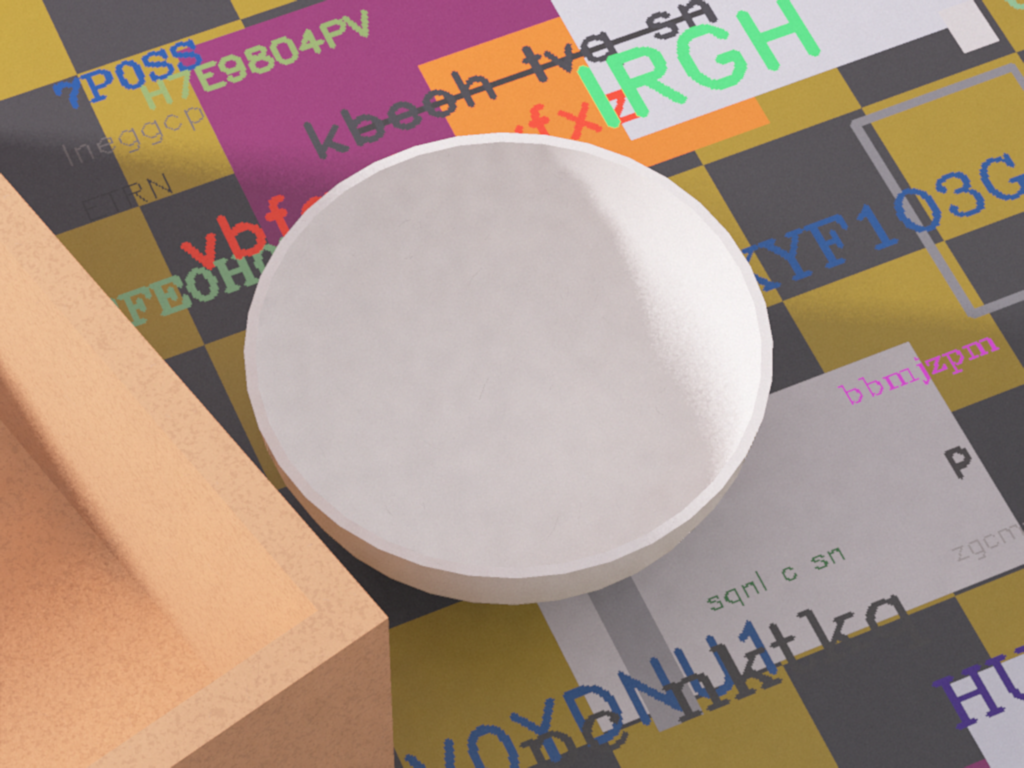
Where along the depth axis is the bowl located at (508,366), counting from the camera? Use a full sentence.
Seen from the camera, the bowl located at (508,366) lies at a depth of 95.1 centimeters.
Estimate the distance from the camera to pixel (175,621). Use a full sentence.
The camera depth at pixel (175,621) is 90.1 centimeters.
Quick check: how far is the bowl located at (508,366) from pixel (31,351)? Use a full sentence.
The actual distance between the bowl located at (508,366) and pixel (31,351) is close to 15.0 centimeters.
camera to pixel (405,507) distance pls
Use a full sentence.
The distance from the camera to pixel (405,507) comes out to 92.5 centimeters.
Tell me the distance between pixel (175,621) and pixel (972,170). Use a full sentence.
distance from pixel (175,621) to pixel (972,170) is roughly 27.8 centimeters
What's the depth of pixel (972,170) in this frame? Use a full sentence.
Pixel (972,170) appears at a camera distance of 99.5 centimeters.
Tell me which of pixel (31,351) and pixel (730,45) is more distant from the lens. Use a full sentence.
Out of pixel (31,351) and pixel (730,45), the one further from the camera is pixel (730,45).
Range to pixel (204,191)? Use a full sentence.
The distance between the lens and pixel (204,191) is 98.8 centimeters.
